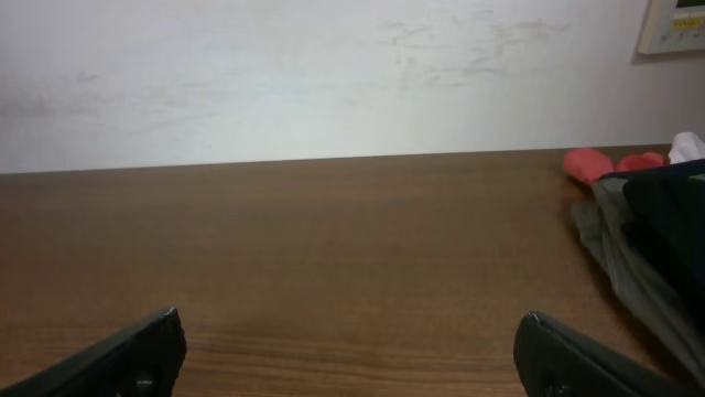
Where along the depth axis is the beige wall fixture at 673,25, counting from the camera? 506 mm.
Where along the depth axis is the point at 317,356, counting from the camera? 290 mm.
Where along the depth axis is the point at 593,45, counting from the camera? 542 mm.
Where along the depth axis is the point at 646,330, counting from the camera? 282 mm.
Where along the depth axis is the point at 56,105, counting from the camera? 651 mm.
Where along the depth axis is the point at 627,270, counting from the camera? 306 mm.
